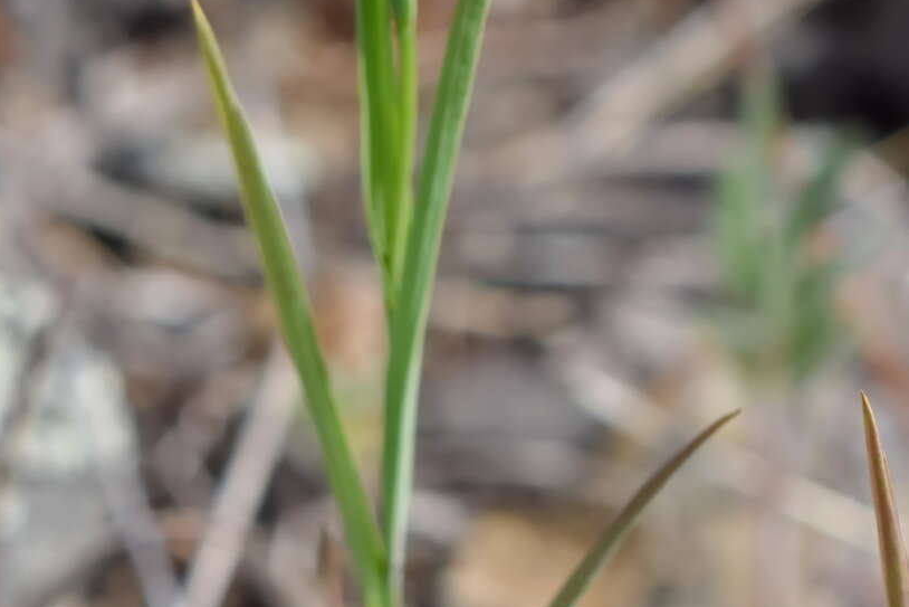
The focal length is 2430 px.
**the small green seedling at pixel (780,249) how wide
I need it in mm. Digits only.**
14

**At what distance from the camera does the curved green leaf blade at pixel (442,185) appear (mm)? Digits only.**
180

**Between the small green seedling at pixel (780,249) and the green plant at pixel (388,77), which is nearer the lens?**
green plant

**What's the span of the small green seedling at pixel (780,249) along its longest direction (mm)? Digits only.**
38

